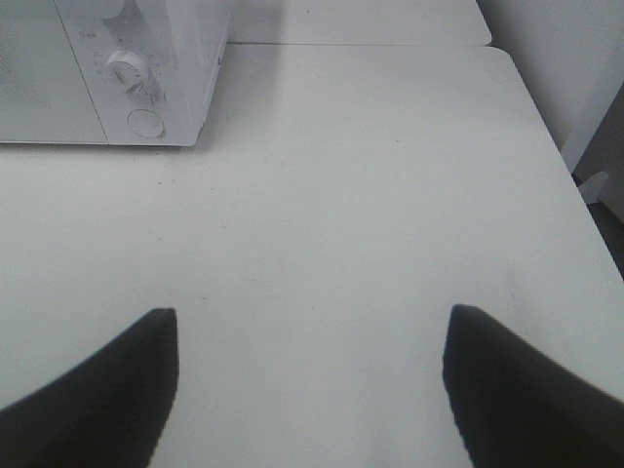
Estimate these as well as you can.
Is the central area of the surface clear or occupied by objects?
The central area of the surface is clear.
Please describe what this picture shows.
The picture shows a mostly bare, pale grey surface with a light grey appliance bearing round knobs and a mesh-patterned panel at the upper left, and two dark, blurred gripper fingers at the lower corners.
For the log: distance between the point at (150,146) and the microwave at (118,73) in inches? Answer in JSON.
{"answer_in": 4.6}
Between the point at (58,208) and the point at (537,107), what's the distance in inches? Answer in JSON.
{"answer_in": 23.0}
